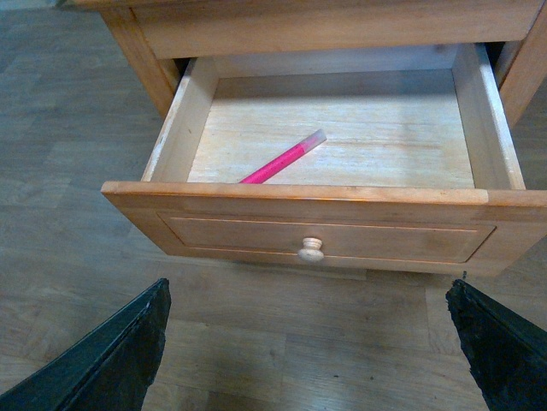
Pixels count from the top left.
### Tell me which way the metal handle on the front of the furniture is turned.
It's a round knob, not a metal handle.

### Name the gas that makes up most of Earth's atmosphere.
Nitrogen

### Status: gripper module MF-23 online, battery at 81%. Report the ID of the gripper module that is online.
MF-23

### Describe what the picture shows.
An open wooden drawer with a pink pen-like object inside sits above a wood-look floor, with dark gripper fingers at the lower corners.

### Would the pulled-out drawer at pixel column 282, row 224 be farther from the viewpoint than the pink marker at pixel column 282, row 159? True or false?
false

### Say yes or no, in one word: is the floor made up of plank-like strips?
Yes

